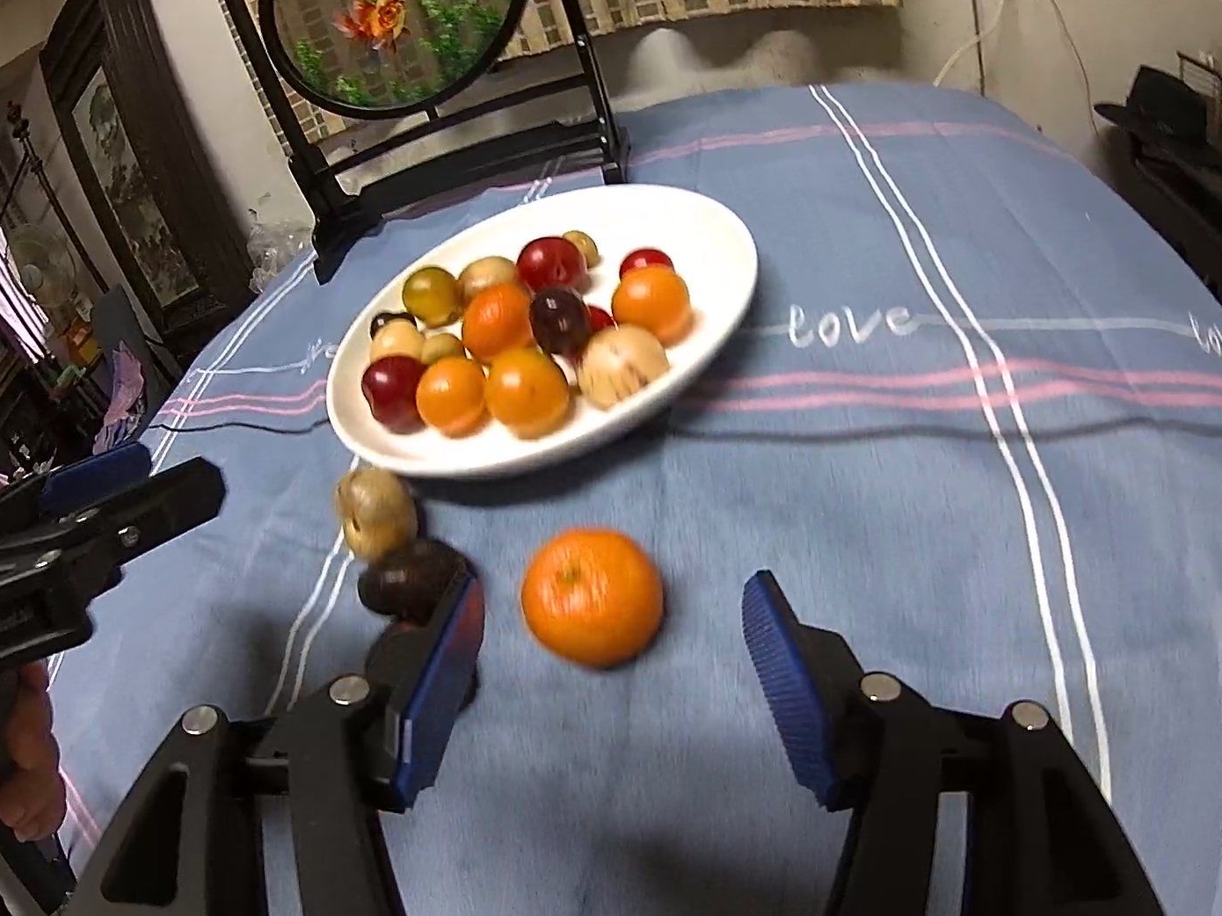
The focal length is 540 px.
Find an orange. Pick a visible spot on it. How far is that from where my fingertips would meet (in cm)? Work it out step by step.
Where the fingertips would meet: pixel (620, 595), depth: about 12.9 cm
Orange: pixel (592, 609), depth: about 15.6 cm
Ahead = object depth - fingertip depth = 15.6 - 12.9 = 2.7 cm
Right of the fingertips: about -0.8 cm
Down from the fingertips: about 1.2 cm
Distance = sqrt(ahead^2 + right^2 + down^2) = sqrt(2.7^2 + (-0.8)^2 + 1.2^2) = 3.1 cm
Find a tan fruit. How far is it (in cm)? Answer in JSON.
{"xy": [375, 509], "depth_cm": 20.7}
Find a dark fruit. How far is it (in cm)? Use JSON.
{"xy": [411, 583], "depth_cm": 18.0}
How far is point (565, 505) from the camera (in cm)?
22.5
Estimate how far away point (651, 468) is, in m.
0.22
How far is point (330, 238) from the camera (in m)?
0.53
